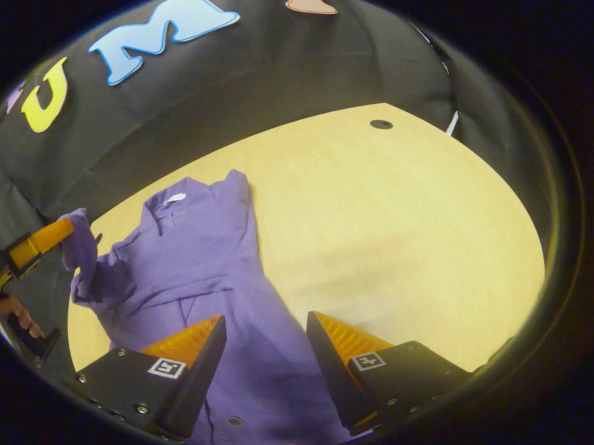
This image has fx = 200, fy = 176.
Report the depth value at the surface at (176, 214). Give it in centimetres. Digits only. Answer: 34
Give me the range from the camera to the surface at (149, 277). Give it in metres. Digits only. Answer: 0.25
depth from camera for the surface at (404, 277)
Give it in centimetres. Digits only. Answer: 19
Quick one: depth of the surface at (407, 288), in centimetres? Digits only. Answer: 18
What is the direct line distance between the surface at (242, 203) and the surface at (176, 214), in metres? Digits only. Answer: 0.18
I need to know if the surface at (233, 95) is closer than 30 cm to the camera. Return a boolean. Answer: false
